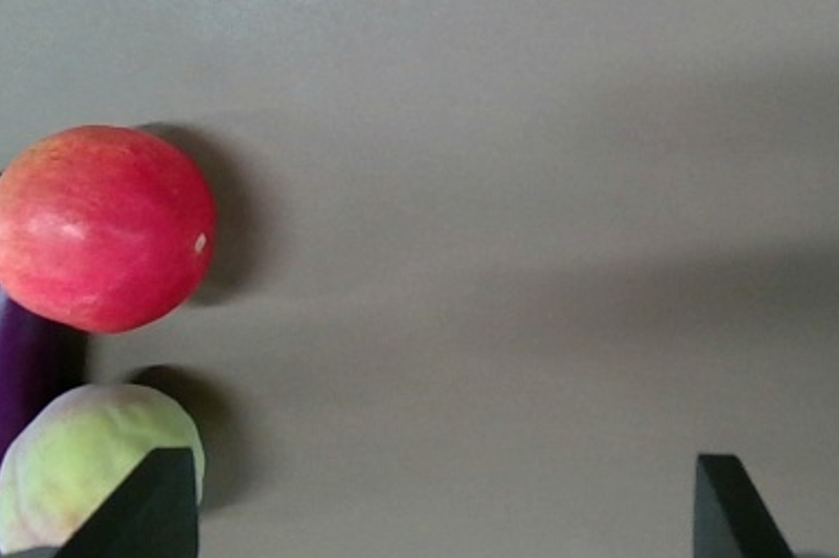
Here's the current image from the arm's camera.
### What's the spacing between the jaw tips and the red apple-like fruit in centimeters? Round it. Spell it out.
nineteen centimetres

